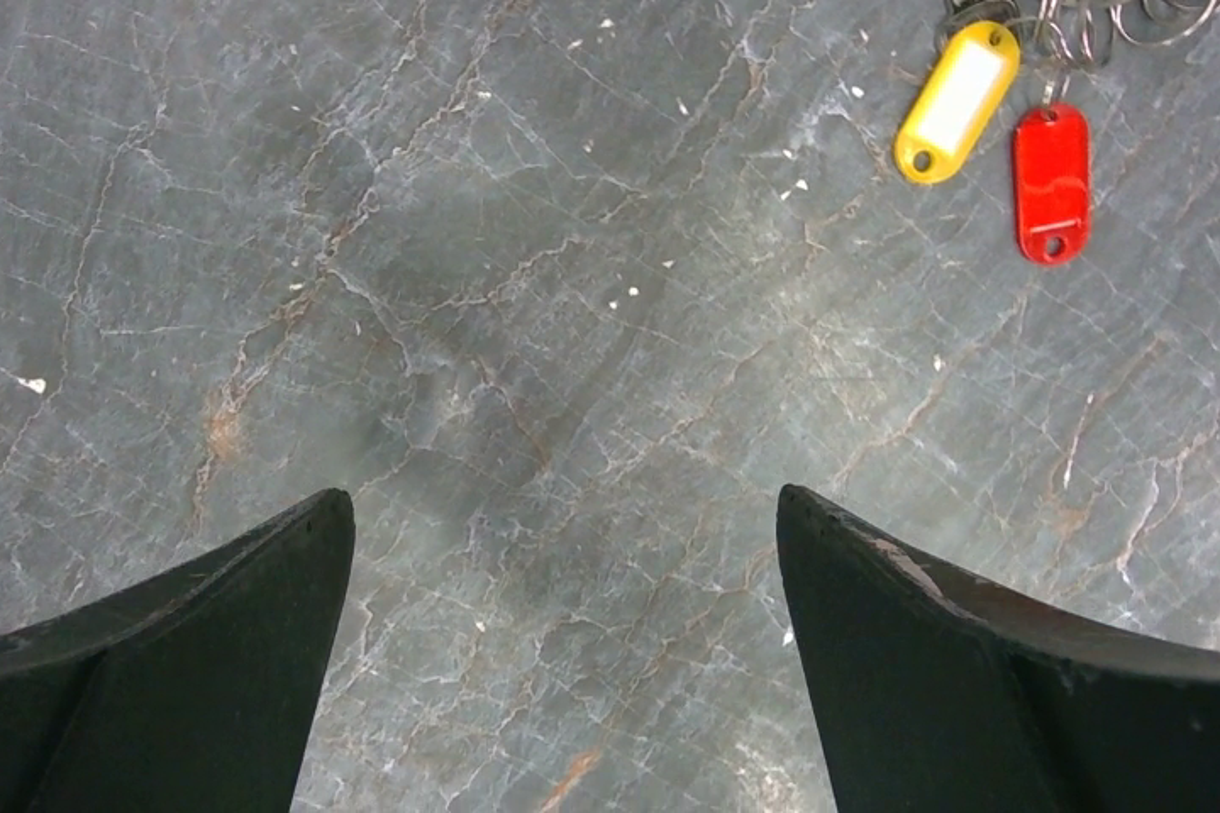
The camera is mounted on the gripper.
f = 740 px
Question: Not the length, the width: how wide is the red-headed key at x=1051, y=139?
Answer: 2.3cm

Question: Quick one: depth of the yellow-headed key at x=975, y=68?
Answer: 21.6cm

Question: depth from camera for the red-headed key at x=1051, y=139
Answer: 22.2cm

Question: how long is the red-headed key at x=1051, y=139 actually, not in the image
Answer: 4.8cm

